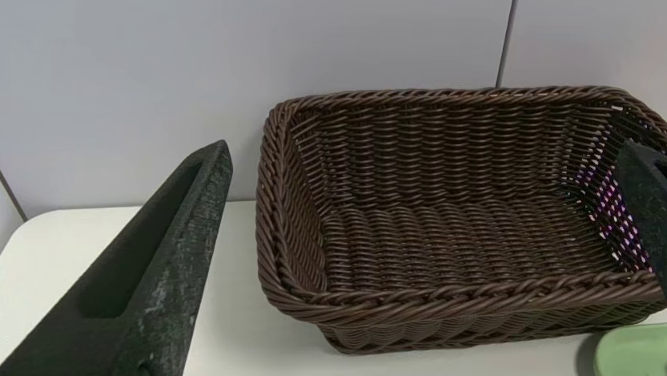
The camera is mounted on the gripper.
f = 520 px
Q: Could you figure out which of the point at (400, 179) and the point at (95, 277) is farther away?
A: point at (400, 179)
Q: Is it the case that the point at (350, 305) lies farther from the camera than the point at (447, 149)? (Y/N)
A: N.
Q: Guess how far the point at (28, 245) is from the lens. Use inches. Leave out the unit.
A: 17.6
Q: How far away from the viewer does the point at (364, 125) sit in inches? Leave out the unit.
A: 15.9
